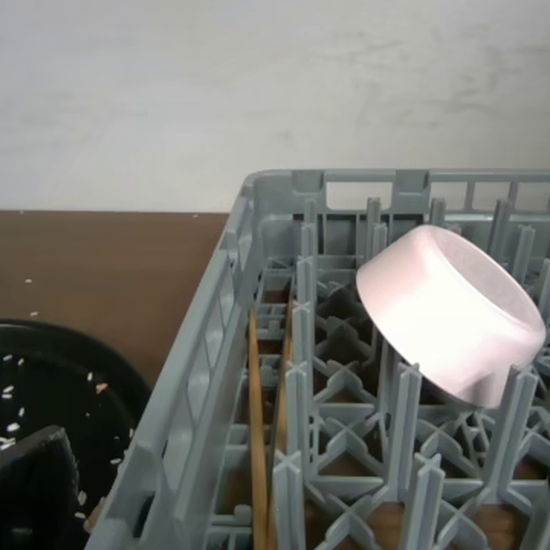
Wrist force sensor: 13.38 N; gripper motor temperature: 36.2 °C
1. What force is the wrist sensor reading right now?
13.38 N
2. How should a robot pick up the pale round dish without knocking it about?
Grip the rim gently, lift straight up.
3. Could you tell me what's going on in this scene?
A grey plastic rack sits on a brown surface in front of a pale wall, with a pinkish-white bowl tipped on its side among the prongs and thin wooden sticks lying along one side. To the left is a round black dish with white grain-like bits scattered in it and a few on the surface nearby.
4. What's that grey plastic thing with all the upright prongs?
It's a dish rack, the kind used for holding dishes while they're washed.
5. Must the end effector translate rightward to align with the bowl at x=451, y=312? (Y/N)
Y
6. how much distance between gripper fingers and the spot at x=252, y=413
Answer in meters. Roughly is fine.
about 0.22 meters
